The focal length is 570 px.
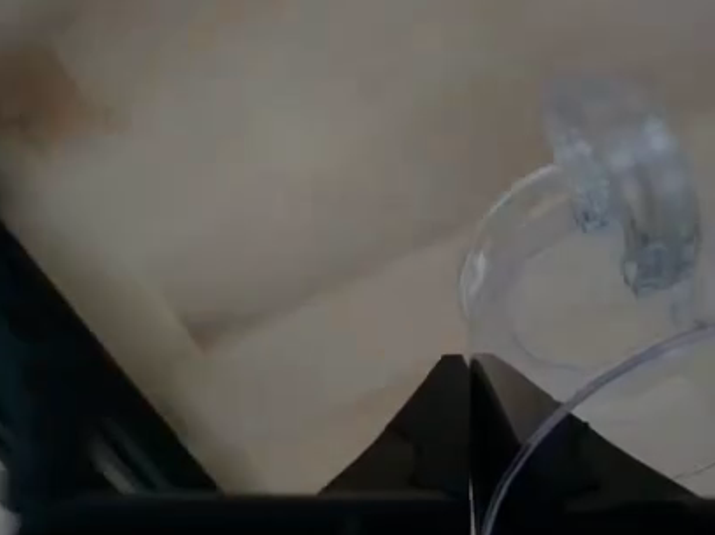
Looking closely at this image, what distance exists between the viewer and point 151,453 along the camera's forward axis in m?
0.287

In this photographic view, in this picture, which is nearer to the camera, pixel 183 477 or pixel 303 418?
pixel 303 418

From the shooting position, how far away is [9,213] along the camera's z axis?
0.263 meters

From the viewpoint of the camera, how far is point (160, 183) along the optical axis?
0.240 meters

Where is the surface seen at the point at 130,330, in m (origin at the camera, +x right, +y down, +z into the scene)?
(-0.105, 0.030, 0.275)

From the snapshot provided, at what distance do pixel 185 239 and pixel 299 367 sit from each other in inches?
2.93

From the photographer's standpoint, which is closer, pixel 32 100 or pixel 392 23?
pixel 392 23

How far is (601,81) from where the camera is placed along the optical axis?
0.184 meters

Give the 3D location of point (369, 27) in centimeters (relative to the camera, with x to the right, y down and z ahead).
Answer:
(0.5, -8.2, 19.6)

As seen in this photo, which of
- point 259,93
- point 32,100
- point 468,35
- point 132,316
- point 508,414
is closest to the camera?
point 508,414

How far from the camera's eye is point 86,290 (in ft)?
0.891

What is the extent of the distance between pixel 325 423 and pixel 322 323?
54 millimetres

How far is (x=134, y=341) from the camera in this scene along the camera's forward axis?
278 millimetres

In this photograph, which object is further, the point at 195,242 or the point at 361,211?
the point at 195,242

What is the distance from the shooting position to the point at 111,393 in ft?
0.913

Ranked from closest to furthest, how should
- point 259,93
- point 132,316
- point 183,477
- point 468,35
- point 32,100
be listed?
point 468,35 < point 259,93 < point 32,100 < point 132,316 < point 183,477

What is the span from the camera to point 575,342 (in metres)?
0.225

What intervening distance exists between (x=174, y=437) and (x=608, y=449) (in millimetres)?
269

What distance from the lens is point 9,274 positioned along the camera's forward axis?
26.1 centimetres

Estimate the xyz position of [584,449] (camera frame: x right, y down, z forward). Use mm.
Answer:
(27, 22, 65)

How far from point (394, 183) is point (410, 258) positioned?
3.1 cm

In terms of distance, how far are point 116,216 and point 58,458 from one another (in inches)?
4.68

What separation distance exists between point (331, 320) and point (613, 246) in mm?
119
